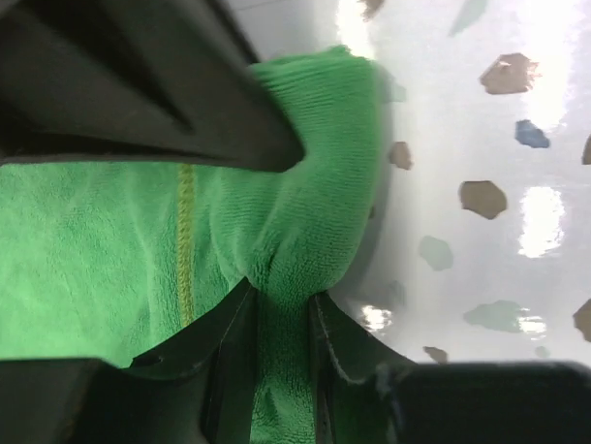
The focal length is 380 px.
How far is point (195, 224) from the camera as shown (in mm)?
153

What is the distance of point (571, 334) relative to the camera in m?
0.13

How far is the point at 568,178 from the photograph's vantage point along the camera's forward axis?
115mm

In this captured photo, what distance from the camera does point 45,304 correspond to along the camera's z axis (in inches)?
8.59

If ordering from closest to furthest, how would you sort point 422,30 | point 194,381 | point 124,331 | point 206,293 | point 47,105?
point 194,381, point 47,105, point 422,30, point 206,293, point 124,331

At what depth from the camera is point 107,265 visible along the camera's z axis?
188mm

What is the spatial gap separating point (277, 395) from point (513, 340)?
3.43 inches

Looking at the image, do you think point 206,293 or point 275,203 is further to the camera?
point 206,293

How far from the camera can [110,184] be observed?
17.3 centimetres

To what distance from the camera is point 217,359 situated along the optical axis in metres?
0.08

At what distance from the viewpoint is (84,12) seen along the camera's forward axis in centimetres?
8.2

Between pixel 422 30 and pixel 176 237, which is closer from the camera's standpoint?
pixel 422 30

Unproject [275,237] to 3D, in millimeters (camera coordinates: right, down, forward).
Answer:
(-6, 5, 123)

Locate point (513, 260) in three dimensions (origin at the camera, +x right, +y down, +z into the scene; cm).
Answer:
(7.5, 1.3, 12.7)

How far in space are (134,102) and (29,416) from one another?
0.09 meters

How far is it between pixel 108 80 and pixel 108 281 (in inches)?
4.98

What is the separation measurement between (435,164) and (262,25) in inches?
3.08

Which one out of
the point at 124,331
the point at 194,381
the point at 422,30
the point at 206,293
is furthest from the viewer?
the point at 124,331

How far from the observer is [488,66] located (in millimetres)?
114

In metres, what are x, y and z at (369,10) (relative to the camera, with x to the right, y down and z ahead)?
(0.024, -0.069, 0.121)

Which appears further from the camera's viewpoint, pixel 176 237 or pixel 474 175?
pixel 176 237

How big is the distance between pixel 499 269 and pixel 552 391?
4.31 inches
